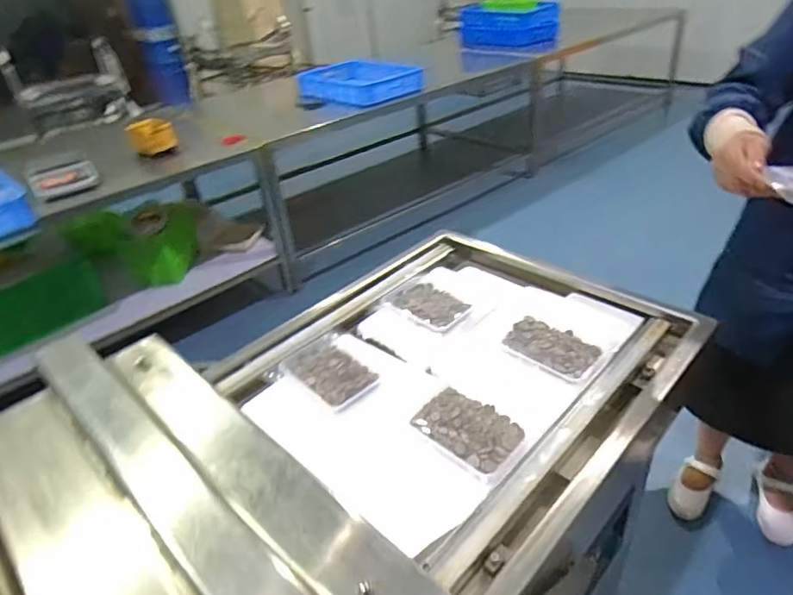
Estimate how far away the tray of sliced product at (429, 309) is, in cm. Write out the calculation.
Opposite edges: (386, 299), (471, 305)
Actual size ≈ 15.8 cm
Apparent size = sqrt((471 - 386)^2 + (305 - 299)^2) = 85 px
Focal length ≈ 530 px
Depth = focal length * actual size / apparent size = 530 * 15.8 / 85 = 98.5 cm
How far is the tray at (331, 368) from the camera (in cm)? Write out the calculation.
Opposite edges: (302, 349), (360, 396)
Actual size ≈ 12.2 cm
Apparent size = sqrt((360 - 302)^2 + (396 - 349)^2) = 75 px
Depth = focal length * actual size / apparent size = 530 * 12.2 / 75 = 86.2 cm
